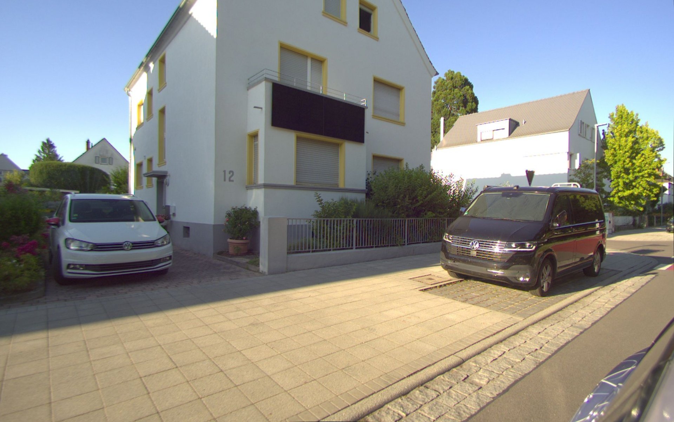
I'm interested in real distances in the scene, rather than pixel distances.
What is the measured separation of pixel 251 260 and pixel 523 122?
31.6 metres

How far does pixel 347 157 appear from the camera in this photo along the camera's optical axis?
11243 millimetres

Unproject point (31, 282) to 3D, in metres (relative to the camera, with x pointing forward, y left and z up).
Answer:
(5.35, 4.62, -1.11)

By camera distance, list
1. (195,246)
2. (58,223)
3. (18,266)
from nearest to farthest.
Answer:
(18,266), (58,223), (195,246)

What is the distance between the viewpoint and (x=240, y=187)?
9.99m

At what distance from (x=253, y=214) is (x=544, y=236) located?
6800 millimetres

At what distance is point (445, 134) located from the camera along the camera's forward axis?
38.0 m

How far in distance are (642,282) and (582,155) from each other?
27.0m

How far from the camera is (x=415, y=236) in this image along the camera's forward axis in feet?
34.9

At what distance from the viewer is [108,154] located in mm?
55806

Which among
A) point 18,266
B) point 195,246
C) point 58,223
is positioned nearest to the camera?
point 18,266

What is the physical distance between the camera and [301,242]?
835 centimetres

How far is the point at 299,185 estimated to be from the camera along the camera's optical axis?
10002 mm

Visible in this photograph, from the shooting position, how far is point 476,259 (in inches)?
245

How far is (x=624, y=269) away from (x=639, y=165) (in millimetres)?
28756

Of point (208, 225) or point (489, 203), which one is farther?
point (208, 225)

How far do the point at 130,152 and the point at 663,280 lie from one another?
2113 centimetres

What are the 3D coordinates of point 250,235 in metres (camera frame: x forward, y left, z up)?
(9.31, 2.21, -0.73)

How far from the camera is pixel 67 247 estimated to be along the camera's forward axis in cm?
588

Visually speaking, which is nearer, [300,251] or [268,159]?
[300,251]

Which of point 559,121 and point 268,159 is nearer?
point 268,159

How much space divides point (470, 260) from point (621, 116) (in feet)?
117

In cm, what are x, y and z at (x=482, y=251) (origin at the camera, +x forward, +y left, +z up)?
(619, -267, -76)
